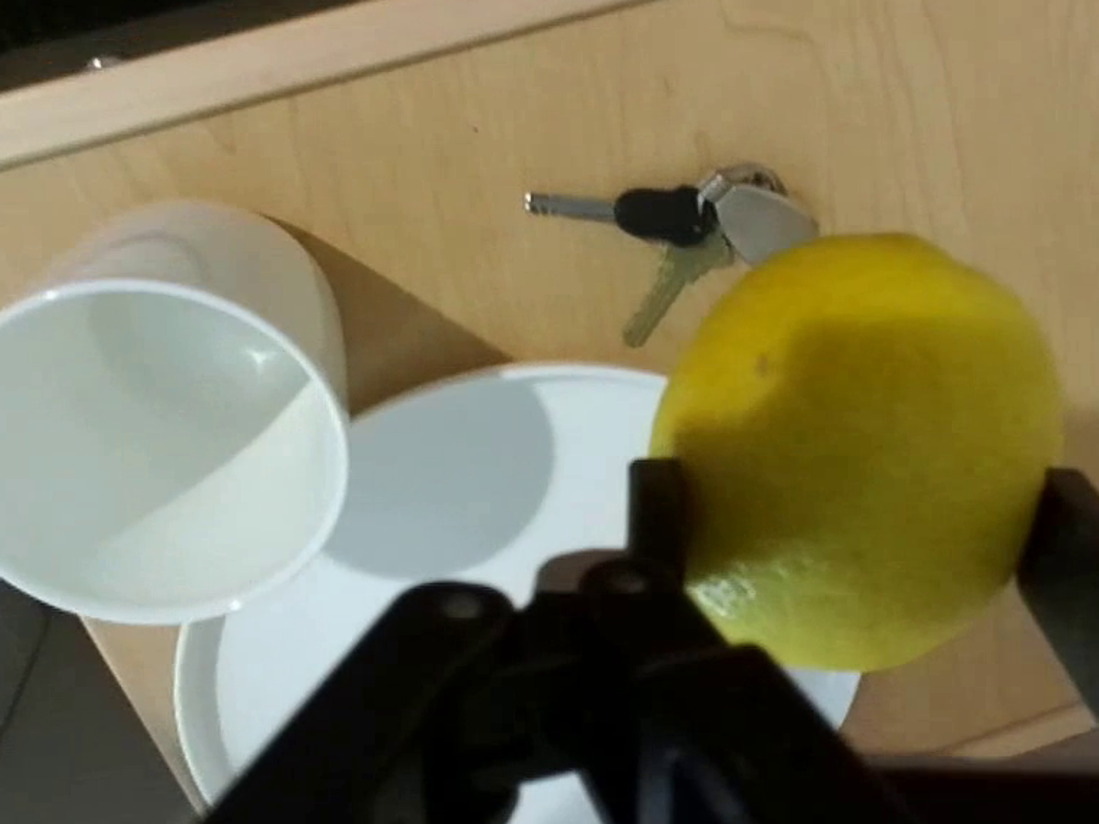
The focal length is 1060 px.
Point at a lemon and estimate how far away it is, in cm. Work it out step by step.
Location: (857, 414)
Endpoints: (670, 378), (1030, 522)
Apparent span = √((1030 - 670)² + (522 - 378)²) = 388 px
Real span ≈ 5.8 cm
Distance from the camera = focal length · real span / apparent span = 1060 · 5.8 / 388 = 15.8 cm
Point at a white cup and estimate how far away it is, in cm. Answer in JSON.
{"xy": [139, 407], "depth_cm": 33.0}
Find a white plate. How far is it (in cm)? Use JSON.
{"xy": [492, 453], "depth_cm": 37.1}
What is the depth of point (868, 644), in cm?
15.6
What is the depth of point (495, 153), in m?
0.332
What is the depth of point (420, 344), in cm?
35.6
